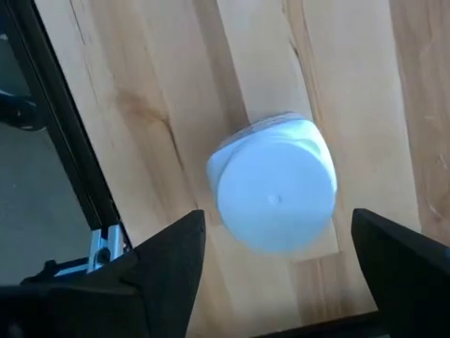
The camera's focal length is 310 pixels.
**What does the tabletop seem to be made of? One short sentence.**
It seems to be made of wood.

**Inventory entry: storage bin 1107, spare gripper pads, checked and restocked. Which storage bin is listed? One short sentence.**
The listed storage bin is 1107.

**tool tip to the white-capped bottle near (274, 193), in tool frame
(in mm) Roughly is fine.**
4 millimetres to the left, 13 millimetres up and 5 millimetres back.

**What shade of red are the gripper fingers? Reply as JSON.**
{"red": false, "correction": "The gripper fingers are black, not red."}

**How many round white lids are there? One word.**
One

